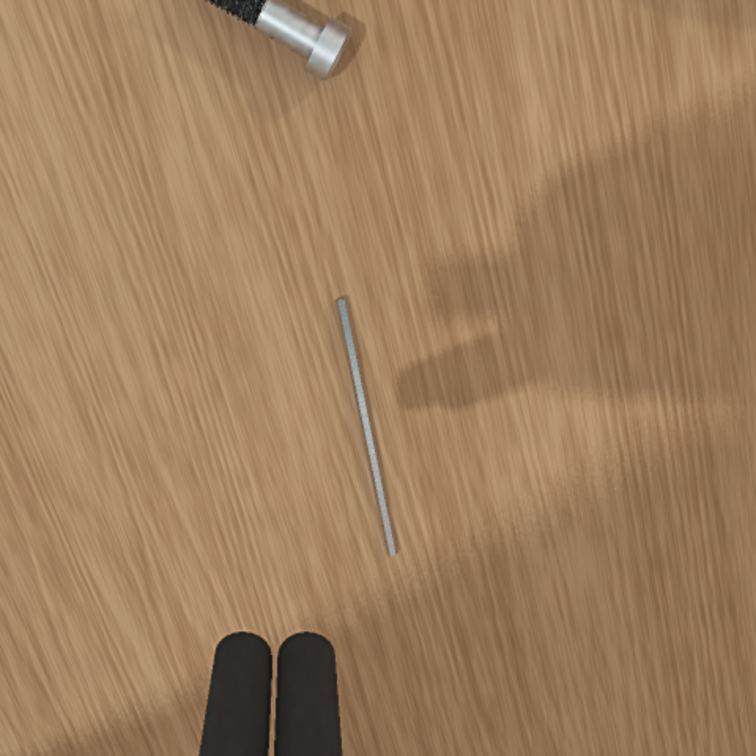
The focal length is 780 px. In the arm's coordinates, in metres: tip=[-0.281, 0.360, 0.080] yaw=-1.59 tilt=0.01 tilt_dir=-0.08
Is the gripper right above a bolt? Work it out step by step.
Bolt: at (293, 32)
Going straight down, the gripper lands at: (283, 447)
Offset right in the image ≈ 0.002 m
Offset up in the image ≈ 0.099 m
Image right, in the arm's axes = (cos(yaw), sin(yaw)) = (cos(-1.59), sin(-1.59)) = (-0.019, -1.000)
Image up, in the arm's axes = (-sin(yaw), cos(yaw)) = (1.000, -0.019)
Move = offset right * image right + offset up * image up = 0.002 * (-0.019, -1.000) + 0.099 * (1.000, -0.019) = (0.099, -0.004) m
Target = tip + move = (-0.281, 0.360) + (0.099, -0.004) = (-0.182, 0.356) m
Length of the move = sqrt(0.099^2 + (-0.004)^2) = 0.099 m
Lined up (within 0.02 m)? 0.099 >= 0.02, so no
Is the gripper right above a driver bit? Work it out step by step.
Driver bit: at (366, 424)
Going straight down, the gripper lands at: (283, 447)
Offset right in the image ≈ 0.021 m
Offset up in the image ≈ 0.007 m
Image right, in the arm's axes = (cos(yaw), sin(yaw)) = (cos(-1.59), sin(-1.59)) = (-0.019, -1.000)
Image up, in the arm's axes = (-sin(yaw), cos(yaw)) = (1.000, -0.019)
Move = offset right * image right + offset up * image up = 0.021 * (-0.019, -1.000) + 0.007 * (1.000, -0.019) = (0.007, -0.021) m
Target = tip + move = (-0.281, 0.360) + (0.007, -0.021) = (-0.274, 0.339) m
Length of the move = sqrt(0.007^2 + (-0.021)^2) = 0.022 m
Lined up (within 0.02 m)? 0.022 >= 0.02, so no
